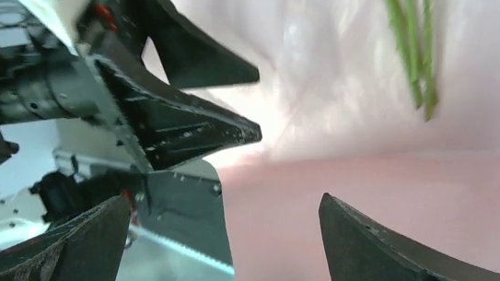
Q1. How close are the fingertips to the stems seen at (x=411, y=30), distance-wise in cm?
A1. 19.5

